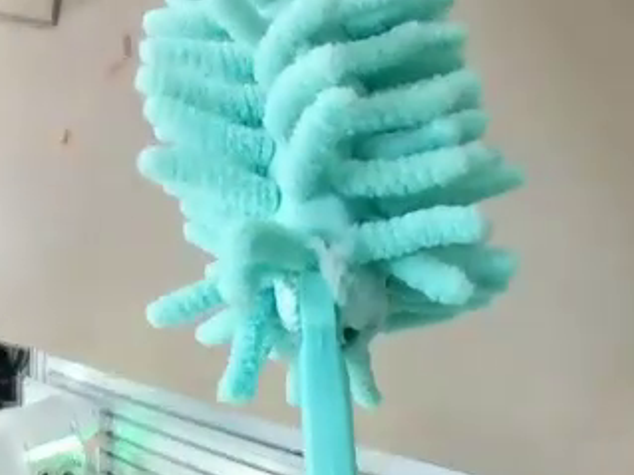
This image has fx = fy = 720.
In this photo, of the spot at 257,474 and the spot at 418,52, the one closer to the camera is the spot at 418,52.
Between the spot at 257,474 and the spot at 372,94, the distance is 651mm.
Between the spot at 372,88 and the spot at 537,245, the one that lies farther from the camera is the spot at 537,245.
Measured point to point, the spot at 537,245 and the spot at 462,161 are 255mm apart.
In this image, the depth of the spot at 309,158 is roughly 155mm.
